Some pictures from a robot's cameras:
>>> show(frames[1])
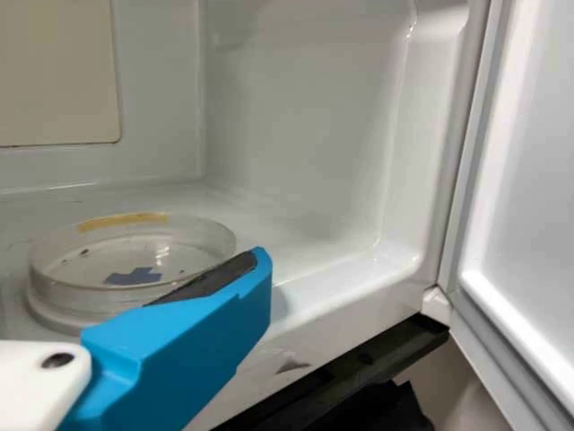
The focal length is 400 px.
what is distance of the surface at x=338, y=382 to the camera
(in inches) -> 6.6
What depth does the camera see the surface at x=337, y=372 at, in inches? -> 6.8
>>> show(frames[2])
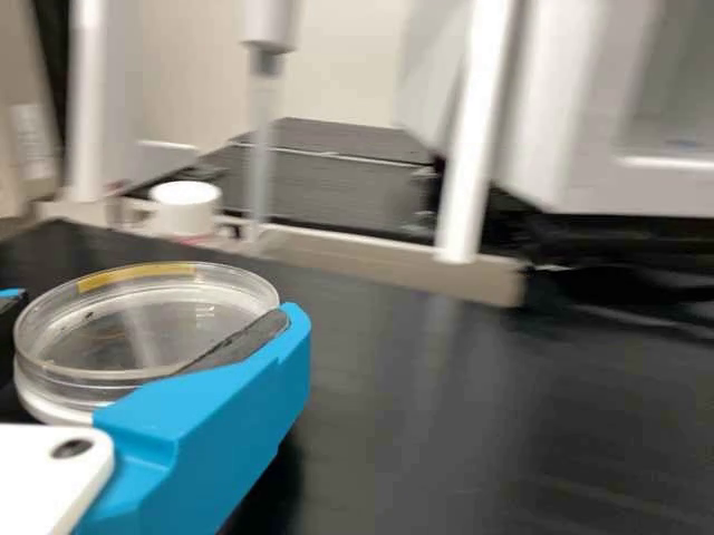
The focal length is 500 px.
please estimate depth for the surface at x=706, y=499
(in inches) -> 5.5
